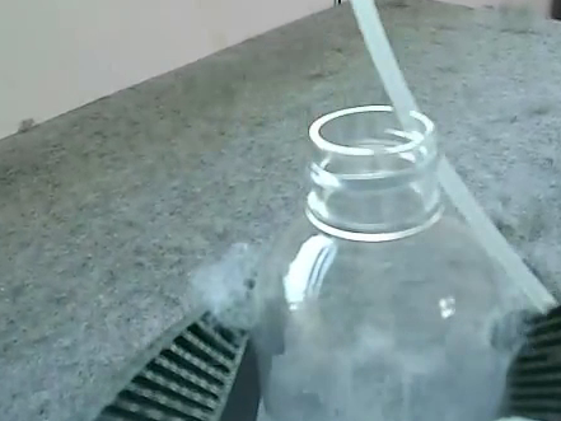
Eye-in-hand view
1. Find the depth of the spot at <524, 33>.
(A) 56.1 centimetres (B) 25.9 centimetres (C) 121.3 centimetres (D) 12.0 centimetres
A
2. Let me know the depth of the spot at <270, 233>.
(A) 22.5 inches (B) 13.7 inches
B
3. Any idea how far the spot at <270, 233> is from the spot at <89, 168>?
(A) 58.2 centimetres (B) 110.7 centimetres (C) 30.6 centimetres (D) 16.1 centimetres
D
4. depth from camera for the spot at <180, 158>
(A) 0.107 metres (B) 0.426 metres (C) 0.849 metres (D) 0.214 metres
B
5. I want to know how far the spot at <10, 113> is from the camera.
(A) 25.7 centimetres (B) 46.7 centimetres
B
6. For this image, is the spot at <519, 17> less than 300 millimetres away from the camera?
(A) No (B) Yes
A
